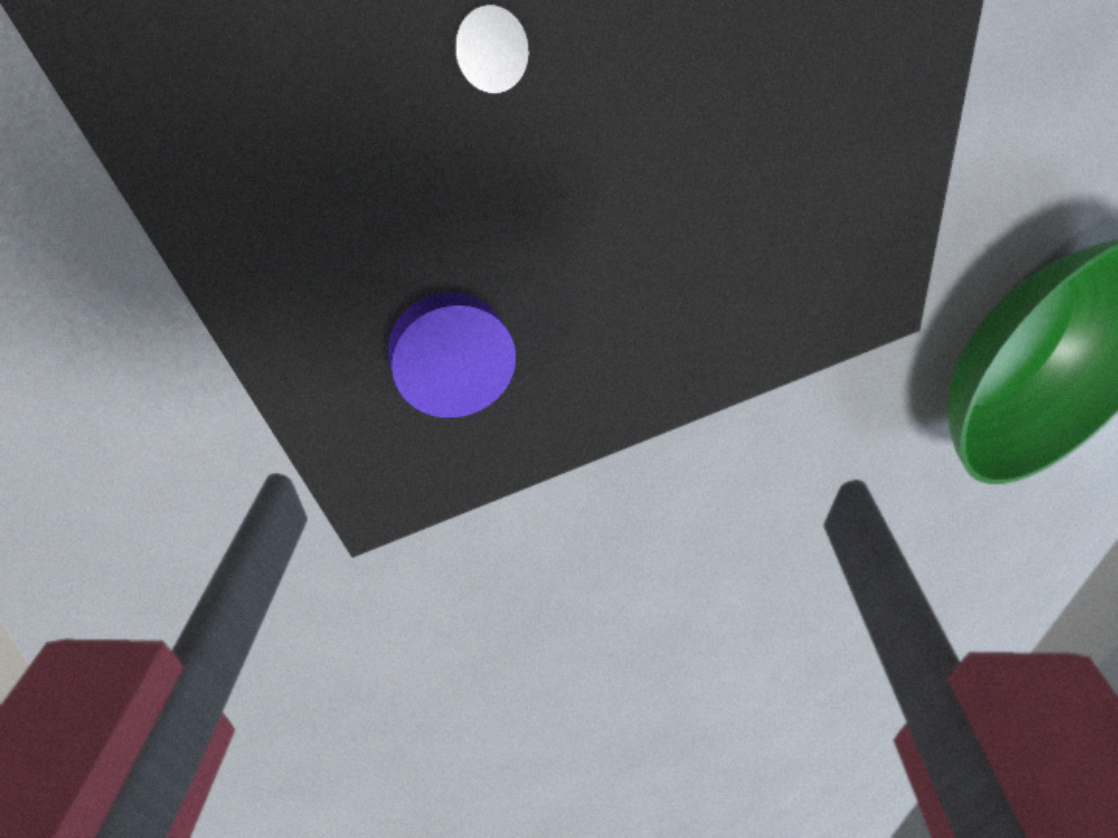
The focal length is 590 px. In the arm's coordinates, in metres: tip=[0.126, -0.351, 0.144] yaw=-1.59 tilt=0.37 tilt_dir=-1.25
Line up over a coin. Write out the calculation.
Coin: pixel (491, 48)
Where the gripper would land: (458, 308)
Offset right in the image ≈ 0.018 m
Offset up in the image ≈ 0.069 m
Image right, in the arm's axes = (cos(yaw), sin(yaw)) = (cos(-1.59), sin(-1.59)) = (-0.019, -1.000)
Image up, in the arm's axes = (-sin(yaw), cos(yaw)) = (1.000, -0.019)
Move = offset right × image right + offset up × image up = 0.018 × (-0.019, -1.000) + 0.069 × (1.000, -0.019) = (0.069, -0.019) m
New position = tip + move = (0.126, -0.351) + (0.069, -0.019) = (0.195, -0.370) m
Distance to move = √(0.069² + (-0.019)²) = 0.072 m
Lined up already (within 0.02 m)? 0.072 ≥ 0.02, so no
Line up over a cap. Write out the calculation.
Cap: pixel (451, 354)
Where the gripper would land: (458, 308)
Offset right in the image ≈ -0.004 m
Offset up in the image ≈ -0.015 m
Image right, in the arm's axes = (cos(yaw), sin(yaw)) = (cos(-1.59), sin(-1.59)) = (-0.019, -1.000)
Image up, in the arm's axes = (-sin(yaw), cos(yaw)) = (1.000, -0.019)
Move = offset right × image right + offset up × image up = -0.004 × (-0.019, -1.000) + (-0.015) × (1.000, -0.019) = (-0.015, 0.004) m
New position = tip + move = (0.126, -0.351) + (-0.015, 0.004) = (0.111, -0.347) m
Distance to move = √((-0.015)² + 0.004²) = 0.016 m
Lined up already (within 0.02 m)? 0.016 < 0.02, so yes
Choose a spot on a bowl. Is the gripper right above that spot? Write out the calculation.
Bowl: pixel (1039, 370)
Where the gripper would land: (458, 308)
Offset right in the image ≈ 0.322 m
Offset up in the image ≈ -0.084 m
Image right, in the arm's axes = (cos(yaw), sin(yaw)) = (cos(-1.59), sin(-1.59)) = (-0.019, -1.000)
Image up, in the arm's axes = (-sin(yaw), cos(yaw)) = (1.000, -0.019)
Move = offset right × image right + offset up × image up = 0.322 × (-0.019, -1.000) + (-0.084) × (1.000, -0.019) = (-0.090, -0.320) m
New position = tip + move = (0.126, -0.351) + (-0.090, -0.320) = (0.036, -0.671) m
Distance to move = √((-0.090)² + (-0.320)²) = 0.332 m
Lined up (within 0.02 m)? 0.332 ≥ 0.02, so no
